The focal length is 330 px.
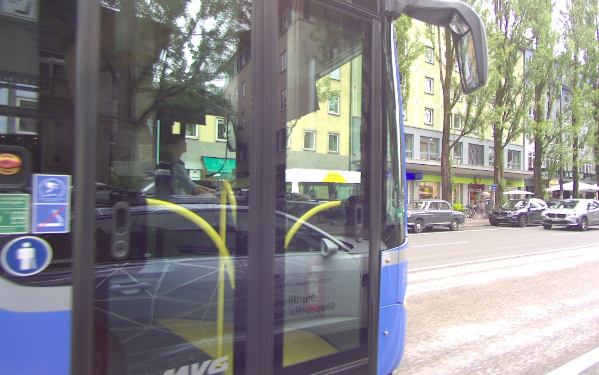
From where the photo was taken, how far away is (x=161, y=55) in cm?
131

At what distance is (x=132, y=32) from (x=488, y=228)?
59.0ft

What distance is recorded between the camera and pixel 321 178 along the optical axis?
1642 millimetres

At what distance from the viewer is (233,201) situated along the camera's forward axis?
2.28 meters

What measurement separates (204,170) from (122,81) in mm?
438

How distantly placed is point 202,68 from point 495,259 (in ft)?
24.2

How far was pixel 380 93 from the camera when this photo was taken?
6.55ft

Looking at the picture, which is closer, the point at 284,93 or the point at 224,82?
the point at 224,82

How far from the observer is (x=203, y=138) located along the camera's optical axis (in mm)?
1387

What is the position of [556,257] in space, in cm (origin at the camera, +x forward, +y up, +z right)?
(722, -150, 574)

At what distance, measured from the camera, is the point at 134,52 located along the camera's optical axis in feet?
4.07

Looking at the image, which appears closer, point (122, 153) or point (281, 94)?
point (122, 153)

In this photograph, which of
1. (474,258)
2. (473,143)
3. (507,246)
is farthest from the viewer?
(473,143)

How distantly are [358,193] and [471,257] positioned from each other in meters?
6.52

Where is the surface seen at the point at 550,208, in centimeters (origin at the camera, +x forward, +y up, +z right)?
(1765, -110, 1371)

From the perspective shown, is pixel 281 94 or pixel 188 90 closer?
pixel 188 90

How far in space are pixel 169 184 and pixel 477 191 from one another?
39.7 metres

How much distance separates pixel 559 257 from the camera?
283 inches

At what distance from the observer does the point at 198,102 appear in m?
1.42

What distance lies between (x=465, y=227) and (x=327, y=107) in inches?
681

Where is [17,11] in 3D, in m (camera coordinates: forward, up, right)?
(1.18, 0.59, -0.99)

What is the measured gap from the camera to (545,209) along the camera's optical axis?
18.3 meters

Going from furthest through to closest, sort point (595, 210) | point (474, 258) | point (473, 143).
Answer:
point (473, 143)
point (595, 210)
point (474, 258)
